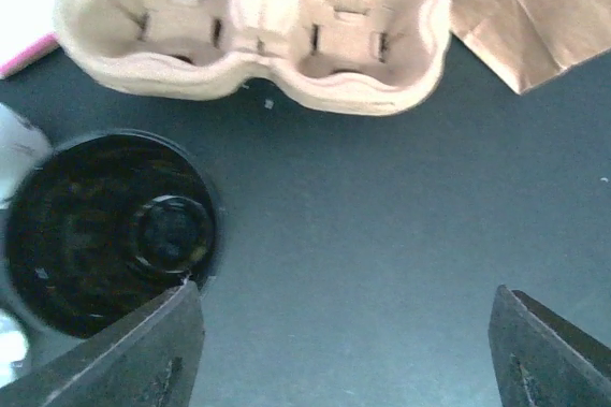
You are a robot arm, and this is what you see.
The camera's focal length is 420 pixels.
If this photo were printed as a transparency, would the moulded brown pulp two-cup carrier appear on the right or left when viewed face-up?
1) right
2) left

2

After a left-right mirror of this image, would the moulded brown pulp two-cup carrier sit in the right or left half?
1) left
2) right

2

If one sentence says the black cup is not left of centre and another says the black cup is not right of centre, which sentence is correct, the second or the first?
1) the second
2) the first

1

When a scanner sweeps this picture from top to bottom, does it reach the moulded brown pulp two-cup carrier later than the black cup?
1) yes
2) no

2

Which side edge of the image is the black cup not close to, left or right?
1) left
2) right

2

